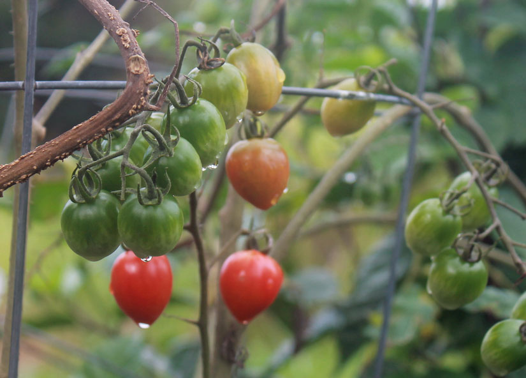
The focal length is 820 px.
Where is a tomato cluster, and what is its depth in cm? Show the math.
Position in the image: (440, 237)
Edge pixels: (452, 308), (453, 181)
Apparent size = sqrt((453 - 452)^2 + (308 - 181)^2) = 127 px
True size: about 6.6 cm
Distance from the camera = focal length * true size / apparent size = 820 * 6.6 / 127 = 42.6 cm
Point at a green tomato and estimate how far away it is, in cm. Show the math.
Position in the image: (92, 226)
Edge pixels: (85, 258), (101, 190)
Apparent size = sqrt((101 - 85)^2 + (258 - 190)^2) = 70 px
True size: about 2.9 cm
Distance from the camera = focal length * true size / apparent size = 820 * 2.9 / 70 = 34.0 cm
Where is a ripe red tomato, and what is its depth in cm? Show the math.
Position in the image: (141, 287)
Edge pixels: (132, 251), (150, 324)
Apparent size = sqrt((150 - 132)^2 + (324 - 251)^2) = 75 px
True size: about 3.7 cm
Distance from the camera = focal length * true size / apparent size = 820 * 3.7 / 75 = 40.5 cm
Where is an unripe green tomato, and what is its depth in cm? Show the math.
Position in the image: (259, 75)
Edge pixels: (245, 42), (271, 107)
Apparent size = sqrt((271 - 245)^2 + (107 - 42)^2) = 70 px
True size: about 3.2 cm
Distance from the camera = focal length * true size / apparent size = 820 * 3.2 / 70 = 37.5 cm
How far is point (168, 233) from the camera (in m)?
0.33
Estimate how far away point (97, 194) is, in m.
0.33
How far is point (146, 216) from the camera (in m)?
0.32
